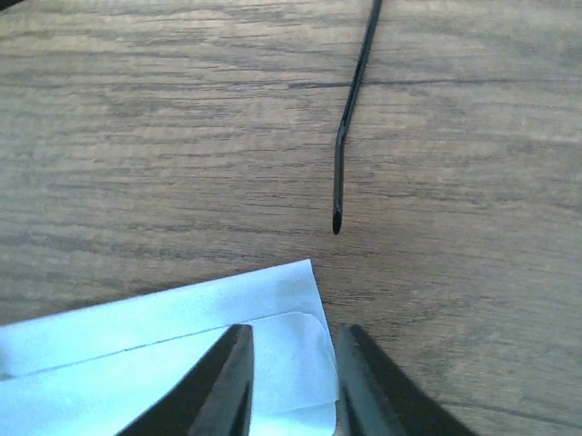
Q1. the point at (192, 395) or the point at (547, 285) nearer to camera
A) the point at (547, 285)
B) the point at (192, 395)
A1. B

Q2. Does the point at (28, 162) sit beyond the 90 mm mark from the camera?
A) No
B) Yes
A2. B

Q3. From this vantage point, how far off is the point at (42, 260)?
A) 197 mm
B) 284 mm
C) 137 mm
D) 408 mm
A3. C

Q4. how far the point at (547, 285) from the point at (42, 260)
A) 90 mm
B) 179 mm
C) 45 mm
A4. B

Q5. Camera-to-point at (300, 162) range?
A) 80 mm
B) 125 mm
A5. B

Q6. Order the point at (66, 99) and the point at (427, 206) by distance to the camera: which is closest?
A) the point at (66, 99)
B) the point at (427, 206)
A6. B

